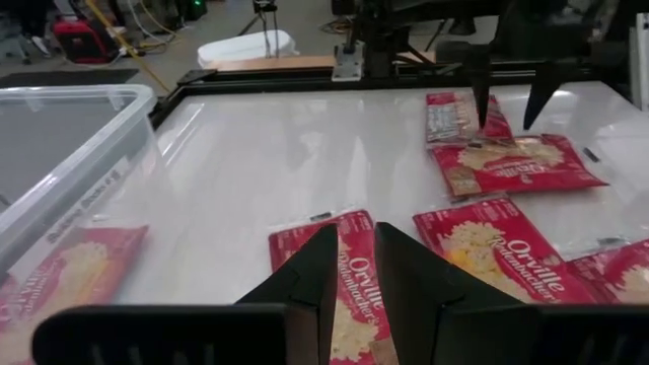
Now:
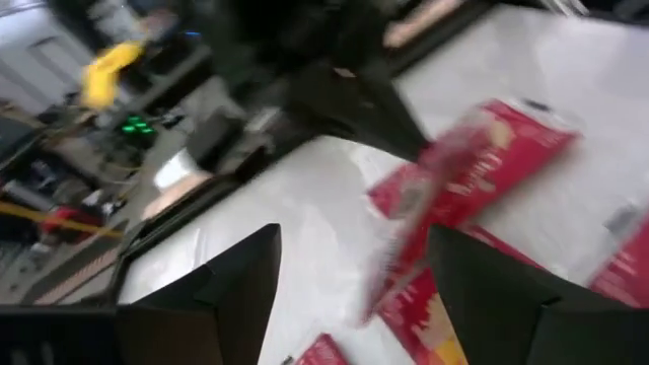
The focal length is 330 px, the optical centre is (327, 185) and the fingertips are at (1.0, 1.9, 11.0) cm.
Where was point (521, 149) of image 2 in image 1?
[562, 172]
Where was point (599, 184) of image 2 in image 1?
[605, 218]
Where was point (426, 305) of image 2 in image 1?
[452, 227]
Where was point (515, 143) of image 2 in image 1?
[560, 166]
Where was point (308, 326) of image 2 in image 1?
[353, 202]
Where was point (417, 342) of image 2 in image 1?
[437, 242]
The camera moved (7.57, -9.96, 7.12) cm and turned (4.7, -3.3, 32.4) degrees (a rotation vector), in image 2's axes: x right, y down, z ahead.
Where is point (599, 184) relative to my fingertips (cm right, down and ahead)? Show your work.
In image 1: (605, 218)
Lens distortion: small
Corrected for the turn = (605, 218) rotated by (-4.7, 3.3, -32.4) degrees = (616, 79)
Disparity in y = 79 - 184 = -105 px
Pixels from centre = 79 - 185 = -106 px
Depth = (focal length × move down - pixels from centre × move ahead) / disparity = (330 × (-9.96) - (-106) × 7.12) / (-105) = (-3286.8 - (-754.72)) / (-105) = -2532.08 / (-105) = 24.1 cm
Right of the camera ≈ 20.2 cm
Down from the camera ≈ -0.1 cm
From the fingertips = (right, down, depth) - fingertips = (20.2, -0.1, 24.1) - (1.0, 1.9, 11.0) = (19.2, -2.0, 13.1) cm
Between the fingers? no
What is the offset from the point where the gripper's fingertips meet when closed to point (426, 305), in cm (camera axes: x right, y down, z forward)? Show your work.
In image 1: (452, 227)
Lens distortion: small
Corrected for the turn = (452, 227) rotated by (-4.7, 3.3, -32.4) degrees = (485, 173)
Disparity in y = 173 - 305 = -132 px
Pixels from centre = 173 - 185 = -12 px
Depth = (focal length × move down - pixels from centre × move ahead) / disparity = (330 × (-9.96) - (-12) × 7.12) / (-132) = (-3286.8 - (-85.44)) / (-132) = -3201.36 / (-132) = 24.3 cm
Right of the camera = (x - centre x) × depth / focal length = (426 - 327) × 24.3 / 330 = 7.3 cm
Down from the camera = (y - centre y) × depth / focal length = (305 - 185) × 24.3 / 330 = 8.8 cm
From the fingertips = (right, down, depth) - fingertips = (7.3, 8.8, 24.3) - (1.0, 1.9, 11.0) = (6.3, 6.9, 13.3) cm
Between the fingers? no
